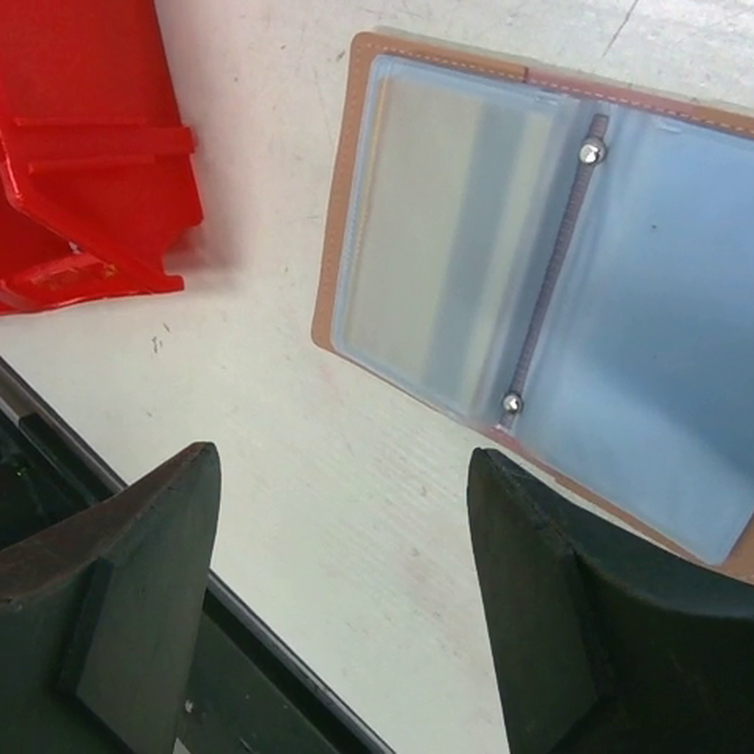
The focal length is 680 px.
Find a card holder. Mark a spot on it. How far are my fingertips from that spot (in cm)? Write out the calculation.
Where the fingertips would meet: at (340, 459), depth ≈ 14.9 cm
Card holder: at (611, 263), depth ≈ 17.0 cm
Ahead = object depth − fingertip depth = 17.0 − 14.9 = 2.1 cm
Right of the fingertips ≈ 6.7 cm
Down from the fingertips ≈ -4.6 cm
Distance = √(ahead² + right² + down²) = √(2.1² + 6.7² + (-4.6)²) = 8.4 cm
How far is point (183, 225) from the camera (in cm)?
27.7
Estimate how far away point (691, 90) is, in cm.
15.3
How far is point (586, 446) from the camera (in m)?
0.189
